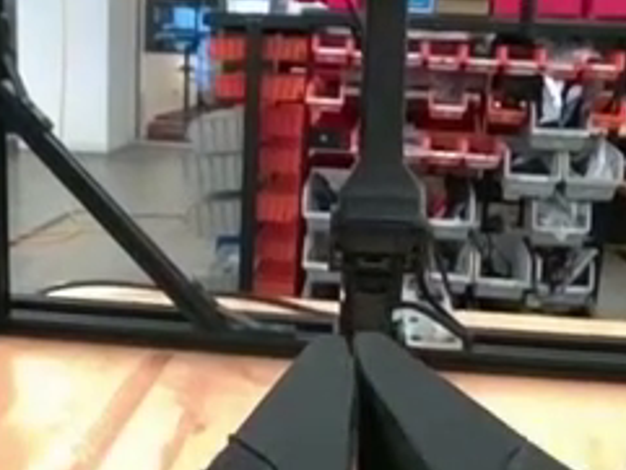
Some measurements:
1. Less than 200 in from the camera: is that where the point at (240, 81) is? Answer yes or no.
Yes.
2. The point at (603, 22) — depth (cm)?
216.4
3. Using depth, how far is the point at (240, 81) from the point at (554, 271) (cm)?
115.3
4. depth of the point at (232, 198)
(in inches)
112.2
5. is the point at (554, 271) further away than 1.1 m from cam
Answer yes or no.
Yes.
